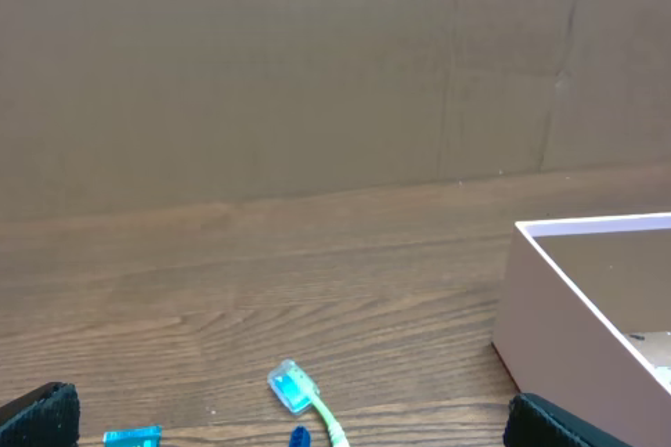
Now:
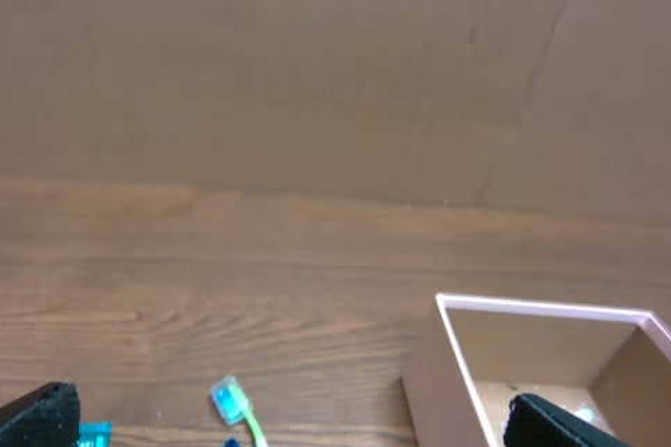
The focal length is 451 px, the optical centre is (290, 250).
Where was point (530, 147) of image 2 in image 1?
[584, 94]
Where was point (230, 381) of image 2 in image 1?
[289, 365]
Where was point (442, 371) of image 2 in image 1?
[543, 304]
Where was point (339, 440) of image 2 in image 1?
[431, 418]
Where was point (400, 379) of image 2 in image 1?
[491, 345]
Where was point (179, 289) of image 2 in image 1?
[224, 290]
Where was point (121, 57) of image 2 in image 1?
[140, 77]
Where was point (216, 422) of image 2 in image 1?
[280, 414]
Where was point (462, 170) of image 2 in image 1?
[512, 134]
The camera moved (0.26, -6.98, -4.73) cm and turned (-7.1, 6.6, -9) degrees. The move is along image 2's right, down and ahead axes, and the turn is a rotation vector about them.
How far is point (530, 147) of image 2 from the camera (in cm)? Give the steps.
Same point in image 1: (584, 94)
Lens distortion: small
Without the rotation = (584, 94) rotated by (7.1, -6.6, 9) degrees = (550, 86)
Disparity in y = 86 - 147 = -61 px
Pixels from centre = 86 - 250 = -164 px
Depth = (focal length * move down - pixels from centre * move ahead) / disparity = (451 * (-6.98) - (-164) * (-4.73)) / (-61) = (-3147.98 - 775.72) / (-61) = -3923.7 / (-61) = 64.3 cm
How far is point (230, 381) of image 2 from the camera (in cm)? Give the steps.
Same point in image 1: (289, 365)
Lens distortion: small
Without the rotation = (289, 365) rotated by (7.1, -6.6, 9) degrees = (224, 302)
Disparity in y = 302 - 381 = -79 px
Pixels from centre = 302 - 250 = 52 px
Depth = (focal length * move down - pixels from centre * move ahead) / disparity = (451 * (-6.98) - 52 * (-4.73)) / (-79) = (-3147.98 - (-245.96)) / (-79) = -2902.02 / (-79) = 36.7 cm
